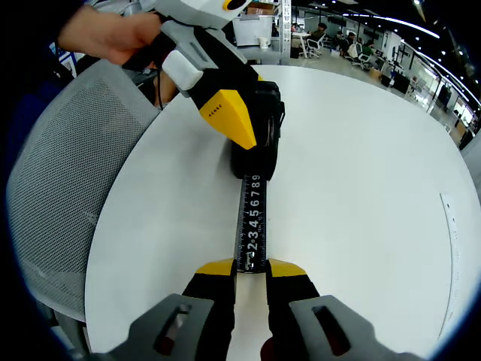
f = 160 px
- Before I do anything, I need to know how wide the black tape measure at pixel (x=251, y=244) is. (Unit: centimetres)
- 2.4cm
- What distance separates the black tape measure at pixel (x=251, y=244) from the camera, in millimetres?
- 120mm
